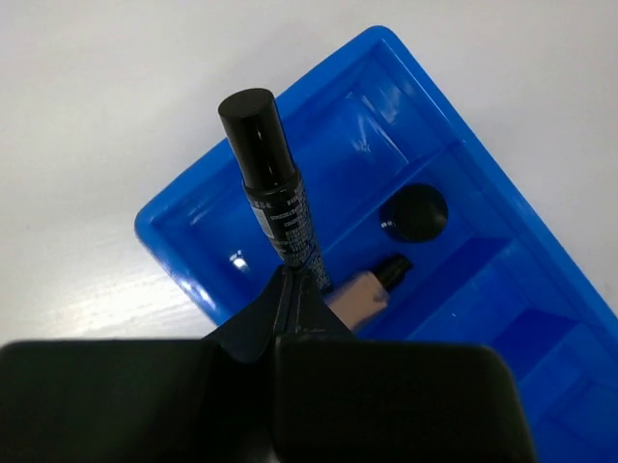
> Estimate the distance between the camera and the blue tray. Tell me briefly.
About 308 mm from the camera.
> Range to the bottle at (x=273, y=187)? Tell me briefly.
Estimated at 107 mm.
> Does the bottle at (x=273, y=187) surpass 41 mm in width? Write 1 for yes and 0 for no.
0
